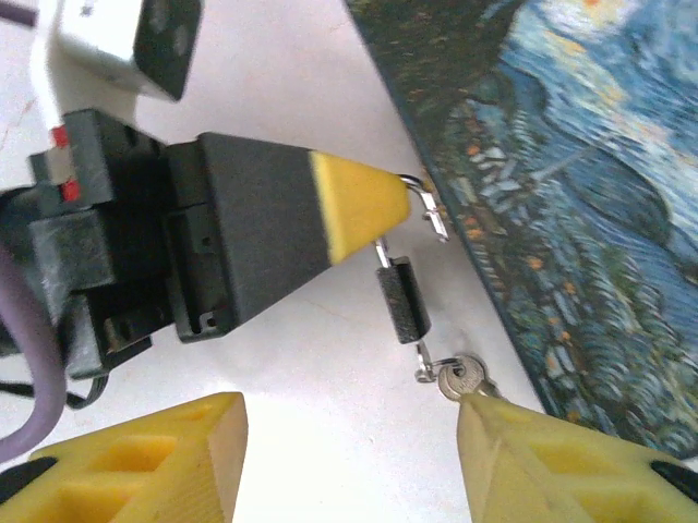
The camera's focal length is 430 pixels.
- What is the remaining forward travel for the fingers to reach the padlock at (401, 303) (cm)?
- about 6.3 cm
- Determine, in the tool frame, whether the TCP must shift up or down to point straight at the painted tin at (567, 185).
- up
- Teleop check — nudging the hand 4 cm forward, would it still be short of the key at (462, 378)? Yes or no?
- yes
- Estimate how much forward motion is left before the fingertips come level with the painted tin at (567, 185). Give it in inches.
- about 1.5 in
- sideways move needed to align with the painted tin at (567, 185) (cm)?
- right: 5.5 cm
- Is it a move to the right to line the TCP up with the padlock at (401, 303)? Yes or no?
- yes
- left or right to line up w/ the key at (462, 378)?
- right
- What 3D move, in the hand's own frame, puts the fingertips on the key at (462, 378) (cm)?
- right: 4.7 cm, down: 5.3 cm, forward: 7.0 cm
